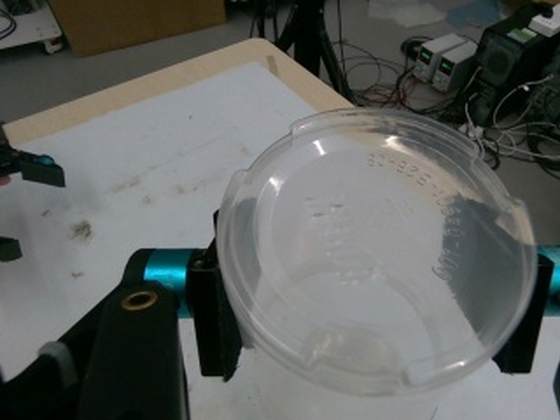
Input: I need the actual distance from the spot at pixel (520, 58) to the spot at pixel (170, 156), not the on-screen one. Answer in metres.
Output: That's roughly 1.300 metres.
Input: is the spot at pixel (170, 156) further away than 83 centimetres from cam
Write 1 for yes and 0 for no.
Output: 0
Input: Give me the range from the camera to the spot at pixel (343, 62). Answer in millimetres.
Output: It's roughly 1827 millimetres from the lens.
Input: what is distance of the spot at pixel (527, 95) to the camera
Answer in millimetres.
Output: Roughly 1407 millimetres from the viewpoint.
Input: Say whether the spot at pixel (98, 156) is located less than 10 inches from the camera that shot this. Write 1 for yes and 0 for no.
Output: 0
